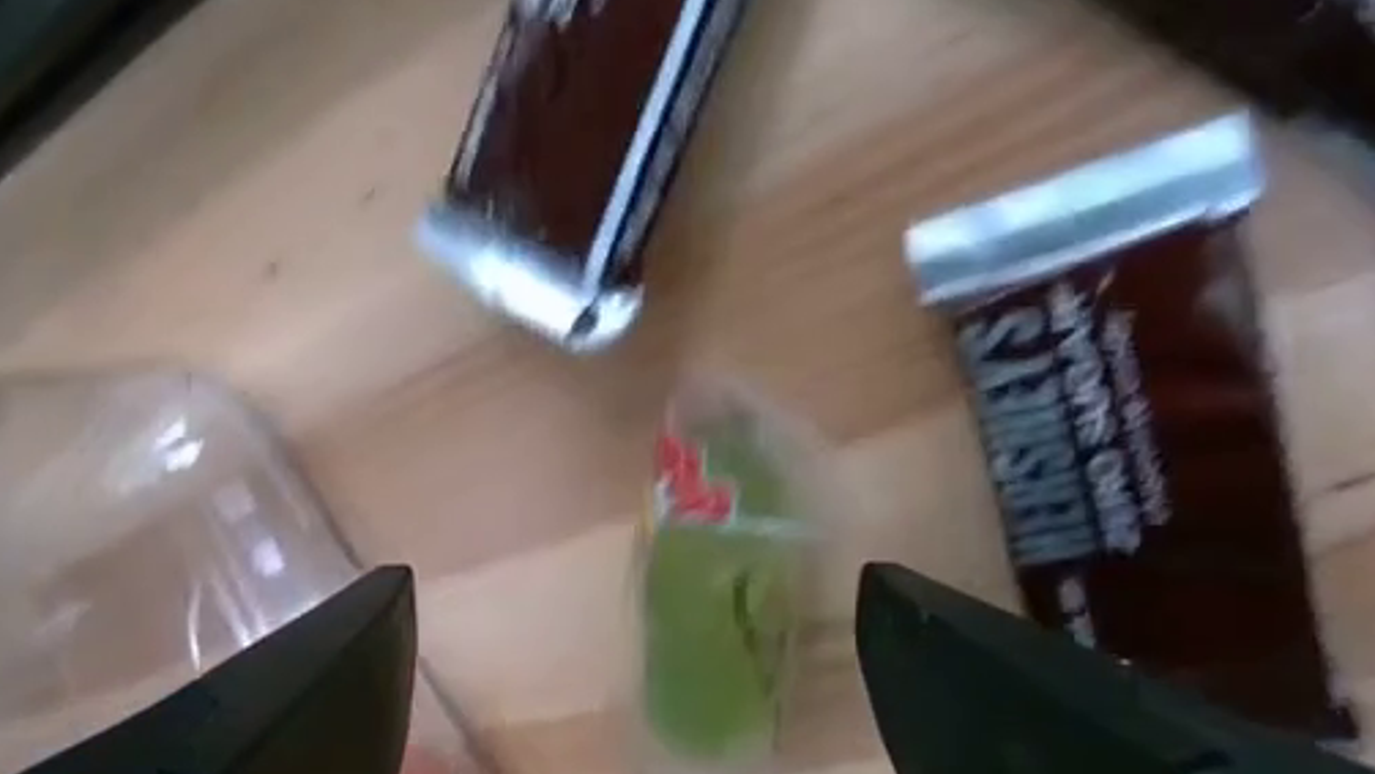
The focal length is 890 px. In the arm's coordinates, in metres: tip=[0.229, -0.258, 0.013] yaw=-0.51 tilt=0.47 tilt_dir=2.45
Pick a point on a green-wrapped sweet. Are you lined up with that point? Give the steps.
Green-wrapped sweet: at (728, 600)
Going straight down, the gripper lands at: (698, 549)
Offset right in the image ≈ 0.005 m
Offset up in the image ≈ -0.006 m
Image right, in the arm's axes = (cos(yaw), sin(yaw)) = (cos(-0.51), sin(-0.51)) = (0.873, -0.488)
Image up, in the arm's axes = (-sin(yaw), cos(yaw)) = (0.488, 0.873)
Move = offset right × image right + offset up × image up = 0.005 × (0.873, -0.488) + (-0.006) × (0.488, 0.873) = (0.001, -0.008) m
New position = tip + move = (0.229, -0.258) + (0.001, -0.008) = (0.230, -0.266) m
Length of the move = √(0.001² + (-0.008)²) = 0.008 m
Lined up (within 0.02 m)? 0.008 < 0.02, so yes
